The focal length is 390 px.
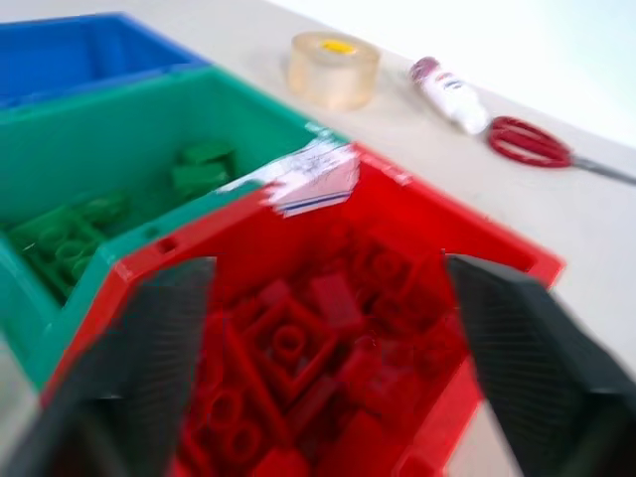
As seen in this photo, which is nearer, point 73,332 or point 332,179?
point 73,332

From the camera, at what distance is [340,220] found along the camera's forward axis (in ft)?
0.74

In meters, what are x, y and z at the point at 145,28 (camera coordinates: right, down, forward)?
(-0.137, -0.171, 0.317)

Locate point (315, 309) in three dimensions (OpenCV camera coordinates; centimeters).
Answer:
(0.1, 3.6, 19.5)

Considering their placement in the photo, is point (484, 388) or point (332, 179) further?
point (332, 179)

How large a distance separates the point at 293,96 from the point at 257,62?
0.10 meters

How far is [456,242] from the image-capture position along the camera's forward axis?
19.8cm

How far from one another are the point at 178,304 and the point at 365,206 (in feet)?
0.52

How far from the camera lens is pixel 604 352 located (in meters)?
0.06

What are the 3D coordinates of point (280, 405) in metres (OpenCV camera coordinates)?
(-0.014, 0.070, 0.162)

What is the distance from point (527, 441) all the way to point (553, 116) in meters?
0.56

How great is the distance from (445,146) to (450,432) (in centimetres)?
35.1

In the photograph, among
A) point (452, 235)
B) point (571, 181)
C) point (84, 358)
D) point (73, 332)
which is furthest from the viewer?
point (571, 181)

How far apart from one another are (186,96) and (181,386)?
22.7 cm

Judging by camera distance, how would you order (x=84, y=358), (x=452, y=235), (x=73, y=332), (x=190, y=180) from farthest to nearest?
(x=190, y=180) → (x=452, y=235) → (x=73, y=332) → (x=84, y=358)

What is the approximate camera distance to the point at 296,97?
0.45m

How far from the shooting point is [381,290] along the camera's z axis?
0.21 meters

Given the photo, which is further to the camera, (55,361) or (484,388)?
(55,361)

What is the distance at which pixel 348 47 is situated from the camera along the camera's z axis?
0.43 metres

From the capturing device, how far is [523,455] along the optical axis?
0.07m

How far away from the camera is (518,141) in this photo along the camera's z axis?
0.43 metres

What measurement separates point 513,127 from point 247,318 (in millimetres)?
421

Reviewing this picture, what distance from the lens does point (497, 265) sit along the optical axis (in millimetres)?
87
